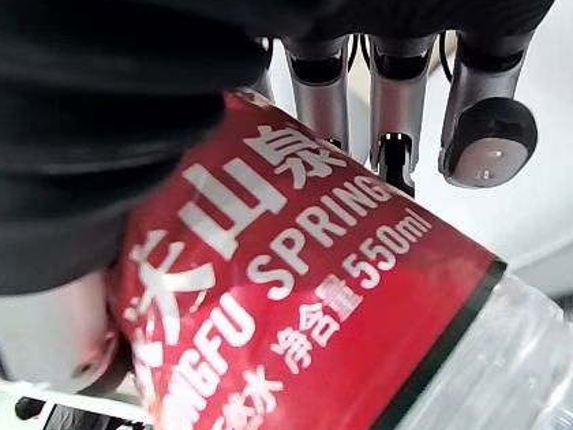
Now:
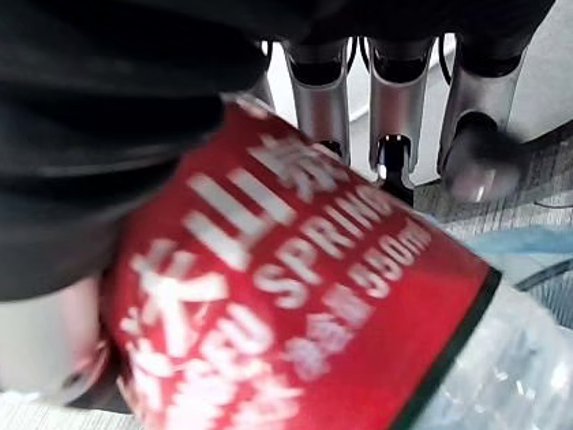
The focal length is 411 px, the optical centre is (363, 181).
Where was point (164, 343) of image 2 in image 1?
moved
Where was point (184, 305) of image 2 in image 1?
moved
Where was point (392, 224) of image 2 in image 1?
on the gripper
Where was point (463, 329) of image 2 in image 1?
on the gripper
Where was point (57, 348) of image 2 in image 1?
on the gripper
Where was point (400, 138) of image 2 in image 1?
on the gripper
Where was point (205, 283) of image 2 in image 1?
moved
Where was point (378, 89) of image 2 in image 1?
on the gripper
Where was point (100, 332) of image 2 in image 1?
on the gripper
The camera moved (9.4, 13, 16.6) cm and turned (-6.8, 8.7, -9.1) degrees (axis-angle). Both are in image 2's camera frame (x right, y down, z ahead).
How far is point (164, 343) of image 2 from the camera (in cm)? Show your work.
Same point in image 1: it moved, so can't triangulate
Estimated depth ≈ 6.9 cm
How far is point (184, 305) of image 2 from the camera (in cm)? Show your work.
Same point in image 1: it moved, so can't triangulate
Estimated depth ≈ 6.9 cm
